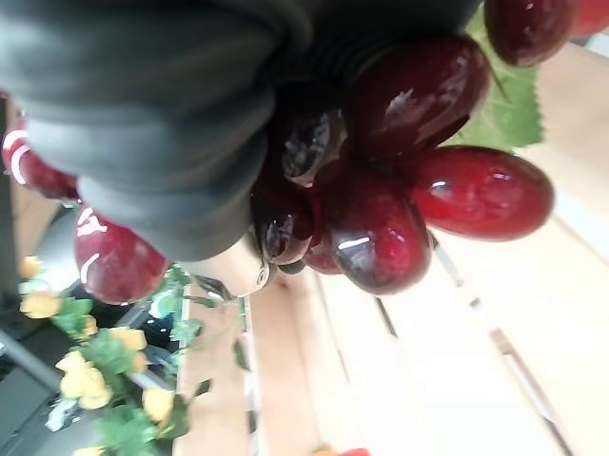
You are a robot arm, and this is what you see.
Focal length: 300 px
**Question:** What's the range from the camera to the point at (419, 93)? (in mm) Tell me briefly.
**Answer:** Estimated at 88mm.

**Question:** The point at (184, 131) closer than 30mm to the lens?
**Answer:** No.

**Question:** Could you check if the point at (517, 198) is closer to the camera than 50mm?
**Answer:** No.

